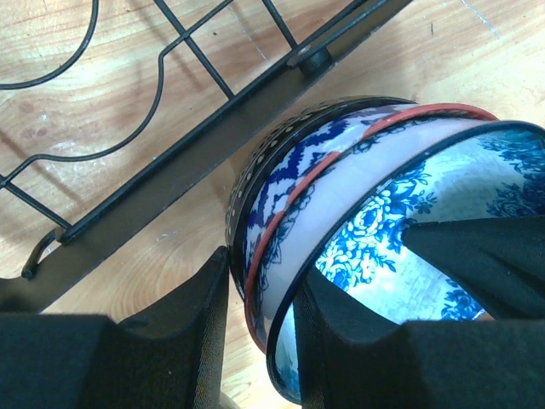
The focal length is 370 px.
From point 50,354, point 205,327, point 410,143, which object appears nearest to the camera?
point 50,354

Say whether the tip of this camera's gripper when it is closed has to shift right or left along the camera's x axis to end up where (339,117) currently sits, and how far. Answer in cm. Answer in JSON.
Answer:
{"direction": "right", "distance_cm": 2.7}

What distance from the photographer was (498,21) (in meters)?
0.22

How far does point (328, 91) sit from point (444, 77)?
0.08m

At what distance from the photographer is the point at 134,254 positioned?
0.19 metres

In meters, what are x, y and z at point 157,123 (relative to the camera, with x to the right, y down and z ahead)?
(-0.055, -0.038, 0.174)

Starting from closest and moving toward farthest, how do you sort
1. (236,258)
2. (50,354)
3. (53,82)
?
(50,354)
(236,258)
(53,82)

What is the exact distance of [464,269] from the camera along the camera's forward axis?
0.15 meters

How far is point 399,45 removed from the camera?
0.669 feet

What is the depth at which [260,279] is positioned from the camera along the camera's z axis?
0.371ft

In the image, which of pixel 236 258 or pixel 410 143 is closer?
pixel 410 143

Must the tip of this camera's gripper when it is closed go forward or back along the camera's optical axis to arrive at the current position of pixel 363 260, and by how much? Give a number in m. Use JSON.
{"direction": "forward", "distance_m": 0.021}

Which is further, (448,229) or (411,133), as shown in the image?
(448,229)

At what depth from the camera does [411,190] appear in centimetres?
15.5

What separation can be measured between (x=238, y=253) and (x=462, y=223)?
8.8 centimetres

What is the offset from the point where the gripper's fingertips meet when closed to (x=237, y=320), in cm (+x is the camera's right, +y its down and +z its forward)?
(-1.7, 5.0, 7.0)

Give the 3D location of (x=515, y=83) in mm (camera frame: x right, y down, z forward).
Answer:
(156, -78, 239)

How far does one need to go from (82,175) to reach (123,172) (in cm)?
1.8

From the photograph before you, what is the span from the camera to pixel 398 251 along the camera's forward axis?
6.76 inches

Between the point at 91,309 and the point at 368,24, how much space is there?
0.18 m

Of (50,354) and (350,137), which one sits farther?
(350,137)

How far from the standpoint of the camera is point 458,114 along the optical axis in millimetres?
116

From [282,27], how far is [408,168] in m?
0.11

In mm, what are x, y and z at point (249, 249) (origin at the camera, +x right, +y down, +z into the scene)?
(-8, 14, 119)

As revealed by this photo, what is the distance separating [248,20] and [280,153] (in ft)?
0.28

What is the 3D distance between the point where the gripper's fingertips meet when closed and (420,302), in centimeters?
8.0

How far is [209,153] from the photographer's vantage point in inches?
5.16
